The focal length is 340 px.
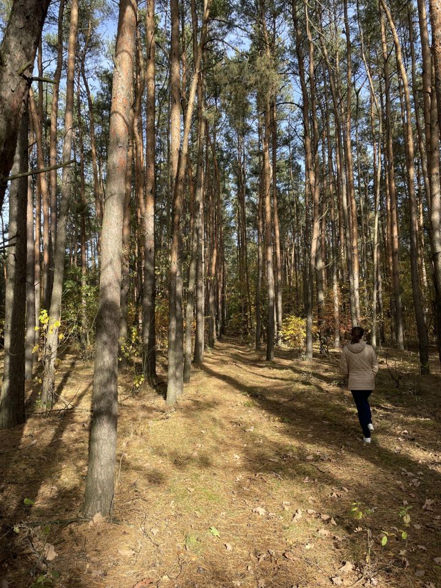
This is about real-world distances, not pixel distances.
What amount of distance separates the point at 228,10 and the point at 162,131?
30.8 feet

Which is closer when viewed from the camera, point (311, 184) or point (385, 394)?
point (385, 394)

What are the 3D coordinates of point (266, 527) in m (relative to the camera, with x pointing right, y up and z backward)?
(0.51, -2.55, -3.73)

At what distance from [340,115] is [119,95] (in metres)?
12.1

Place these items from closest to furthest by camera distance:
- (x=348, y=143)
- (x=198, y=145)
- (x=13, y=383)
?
(x=13, y=383) → (x=198, y=145) → (x=348, y=143)

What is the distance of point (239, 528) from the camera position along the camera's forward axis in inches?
146

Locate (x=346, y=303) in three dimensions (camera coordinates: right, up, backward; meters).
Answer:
(6.84, -0.51, -18.41)

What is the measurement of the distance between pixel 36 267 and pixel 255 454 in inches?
418

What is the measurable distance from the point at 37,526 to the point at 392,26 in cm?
1208

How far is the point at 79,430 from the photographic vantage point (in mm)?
6145

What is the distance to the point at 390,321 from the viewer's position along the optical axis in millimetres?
18766

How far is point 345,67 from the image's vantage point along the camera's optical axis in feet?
51.0

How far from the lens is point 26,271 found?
244 inches

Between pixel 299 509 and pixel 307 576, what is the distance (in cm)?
94

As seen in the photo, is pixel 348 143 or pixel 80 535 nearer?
pixel 80 535

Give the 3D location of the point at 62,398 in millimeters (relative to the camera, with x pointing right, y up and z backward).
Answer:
(-3446, -2273, -7410)

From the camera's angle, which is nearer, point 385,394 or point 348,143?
point 385,394

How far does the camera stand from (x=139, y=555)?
328 cm

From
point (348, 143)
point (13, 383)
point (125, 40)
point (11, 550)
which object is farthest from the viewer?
point (348, 143)

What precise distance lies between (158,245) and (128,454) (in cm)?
1748

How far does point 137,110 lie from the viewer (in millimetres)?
10297

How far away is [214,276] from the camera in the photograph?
1695cm

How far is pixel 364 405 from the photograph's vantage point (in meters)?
5.47
